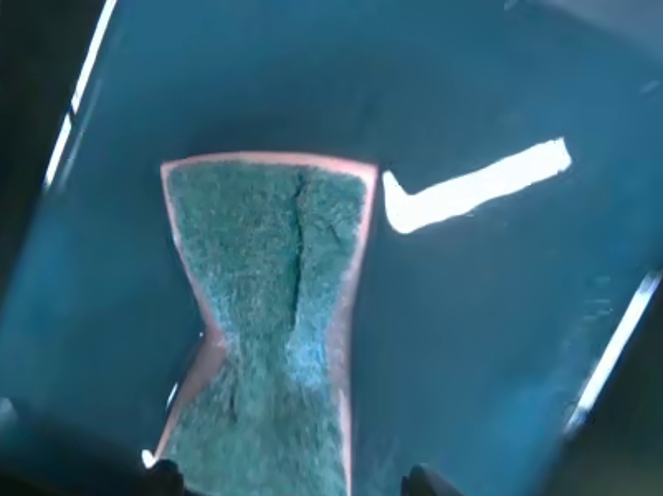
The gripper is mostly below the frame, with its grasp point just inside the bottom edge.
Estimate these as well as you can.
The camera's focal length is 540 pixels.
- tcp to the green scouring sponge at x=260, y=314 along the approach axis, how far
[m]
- 0.046 metres.
